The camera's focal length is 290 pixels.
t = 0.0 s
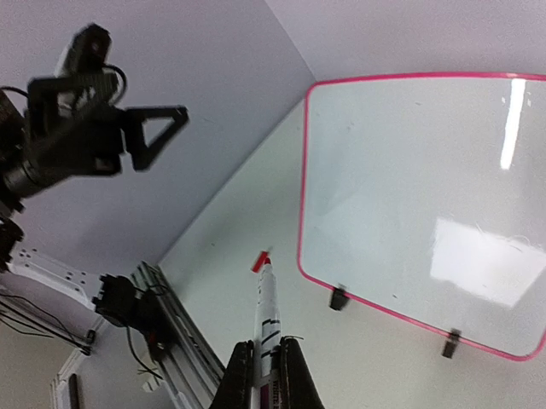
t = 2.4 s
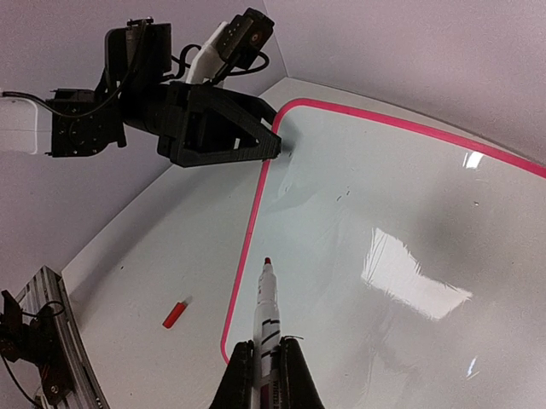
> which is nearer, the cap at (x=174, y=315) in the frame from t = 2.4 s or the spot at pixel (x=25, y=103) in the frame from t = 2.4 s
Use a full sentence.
For the cap at (x=174, y=315) in the frame from t = 2.4 s versus the spot at pixel (x=25, y=103) in the frame from t = 2.4 s, closer to the camera is the spot at pixel (x=25, y=103) in the frame from t = 2.4 s.
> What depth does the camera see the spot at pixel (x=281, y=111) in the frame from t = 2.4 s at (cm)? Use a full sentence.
Seen from the camera, the spot at pixel (x=281, y=111) in the frame from t = 2.4 s lies at a depth of 21.9 cm.
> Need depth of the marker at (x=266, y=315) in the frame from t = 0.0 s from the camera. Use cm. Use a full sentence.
From where the picture was taken, the marker at (x=266, y=315) in the frame from t = 0.0 s is about 10.5 cm away.
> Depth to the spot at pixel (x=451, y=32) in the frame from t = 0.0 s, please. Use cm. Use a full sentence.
From the lens, the spot at pixel (x=451, y=32) in the frame from t = 0.0 s is about 44.0 cm away.
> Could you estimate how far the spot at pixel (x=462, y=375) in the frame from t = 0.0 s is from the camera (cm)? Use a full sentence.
In camera coordinates, the spot at pixel (x=462, y=375) in the frame from t = 0.0 s has a depth of 24.0 cm.
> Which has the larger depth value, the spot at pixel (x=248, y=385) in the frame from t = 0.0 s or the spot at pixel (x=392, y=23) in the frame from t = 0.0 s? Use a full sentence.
Between the spot at pixel (x=248, y=385) in the frame from t = 0.0 s and the spot at pixel (x=392, y=23) in the frame from t = 0.0 s, the one lying at greater depth is the spot at pixel (x=392, y=23) in the frame from t = 0.0 s.
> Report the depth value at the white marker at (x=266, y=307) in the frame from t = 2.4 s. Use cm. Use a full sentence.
Measured from the camera, the white marker at (x=266, y=307) in the frame from t = 2.4 s is 11.1 cm away.
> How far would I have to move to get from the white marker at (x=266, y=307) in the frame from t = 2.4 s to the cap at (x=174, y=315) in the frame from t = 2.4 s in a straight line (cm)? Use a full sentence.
distance from the white marker at (x=266, y=307) in the frame from t = 2.4 s to the cap at (x=174, y=315) in the frame from t = 2.4 s is roughly 31.2 cm
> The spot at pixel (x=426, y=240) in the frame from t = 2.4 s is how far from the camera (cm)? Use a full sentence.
As far as I can tell, the spot at pixel (x=426, y=240) in the frame from t = 2.4 s is 16.4 cm from the camera.
